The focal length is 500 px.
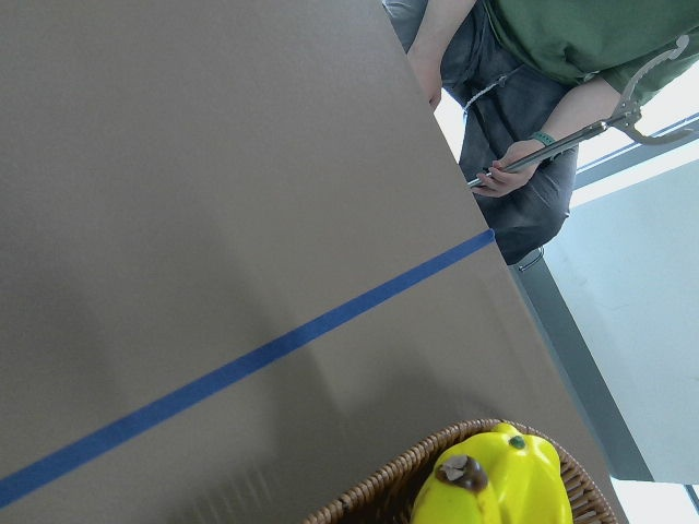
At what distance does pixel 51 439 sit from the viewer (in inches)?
7.73

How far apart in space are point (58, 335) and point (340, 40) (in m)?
0.245

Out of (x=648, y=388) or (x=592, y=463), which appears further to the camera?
(x=648, y=388)

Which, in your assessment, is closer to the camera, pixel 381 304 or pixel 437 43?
pixel 381 304

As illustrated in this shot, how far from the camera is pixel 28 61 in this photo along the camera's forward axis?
0.227m

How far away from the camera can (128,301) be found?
224 millimetres

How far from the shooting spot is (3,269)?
0.663ft

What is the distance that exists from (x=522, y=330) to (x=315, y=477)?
0.615ft

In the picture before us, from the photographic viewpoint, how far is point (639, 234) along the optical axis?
130.0cm

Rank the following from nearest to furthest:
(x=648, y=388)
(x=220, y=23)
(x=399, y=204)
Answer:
(x=220, y=23) < (x=399, y=204) < (x=648, y=388)

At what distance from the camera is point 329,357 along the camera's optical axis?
0.890 ft

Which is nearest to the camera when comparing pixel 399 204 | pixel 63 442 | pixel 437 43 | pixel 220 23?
pixel 63 442

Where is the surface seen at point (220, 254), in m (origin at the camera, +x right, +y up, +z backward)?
(-0.065, 0.003, -0.253)

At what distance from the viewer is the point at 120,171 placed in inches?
9.30

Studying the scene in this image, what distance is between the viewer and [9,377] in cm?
19.4

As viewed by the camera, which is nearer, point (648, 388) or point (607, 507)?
point (607, 507)

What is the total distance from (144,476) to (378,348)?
0.135 meters

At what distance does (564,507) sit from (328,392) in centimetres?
12.0

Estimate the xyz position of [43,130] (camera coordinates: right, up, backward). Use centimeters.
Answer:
(-13.6, 5.8, -22.3)

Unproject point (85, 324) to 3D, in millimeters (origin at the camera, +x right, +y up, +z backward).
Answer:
(-112, -27, -213)

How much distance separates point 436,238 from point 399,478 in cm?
15.7

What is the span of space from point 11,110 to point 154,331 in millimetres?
114

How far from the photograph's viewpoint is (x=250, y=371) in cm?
24.6
